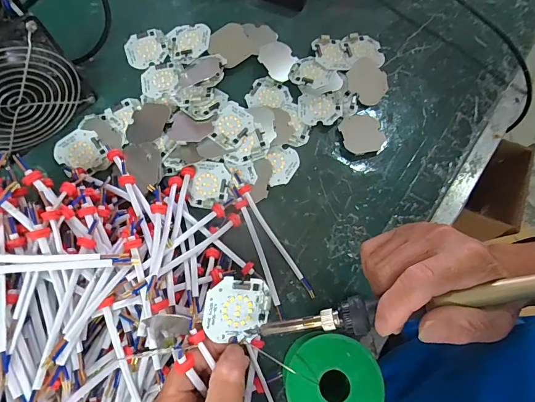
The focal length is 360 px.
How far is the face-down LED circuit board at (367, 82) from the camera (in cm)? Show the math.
Edges: (352, 65), (382, 97)
Physical span ≈ 4.9 cm
Span in the image = √((382 − 352)² + (97 − 65)²) = 44 px
Distance from the camera = focal length × physical span ÷ span in the image = 360 × 4.9 ÷ 44 = 40.1 cm
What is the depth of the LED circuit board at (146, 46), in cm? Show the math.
Edges: (125, 55), (167, 43)
Physical span ≈ 4.9 cm
Span in the image = √((167 − 125)² + (55 − 43)²) = 44 px
Distance from the camera = focal length × physical span ÷ span in the image = 360 × 4.9 ÷ 44 = 40.1 cm
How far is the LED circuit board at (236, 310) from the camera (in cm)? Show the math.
Edges: (202, 309), (270, 309)
Physical span ≈ 4.9 cm
Span in the image = 270 − 202 = 68 px
Distance from the camera = focal length × physical span ÷ span in the image = 360 × 4.9 ÷ 68 = 25.9 cm
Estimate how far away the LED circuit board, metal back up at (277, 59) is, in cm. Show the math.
Edges: (262, 46), (288, 80)
Physical span ≈ 4.8 cm
Span in the image = √((288 − 262)² + (80 − 46)²) = 43 px
Distance from the camera = focal length × physical span ÷ span in the image = 360 × 4.8 ÷ 43 = 40.2 cm
